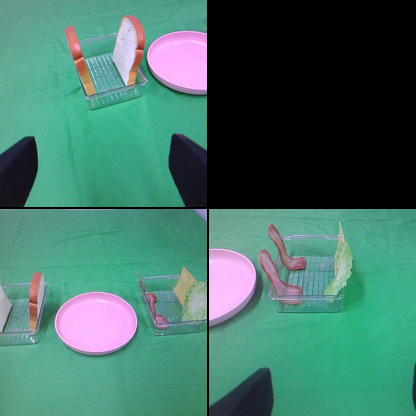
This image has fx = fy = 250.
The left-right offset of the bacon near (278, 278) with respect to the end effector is 11 cm to the left.
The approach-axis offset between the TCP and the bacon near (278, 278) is 35 cm.
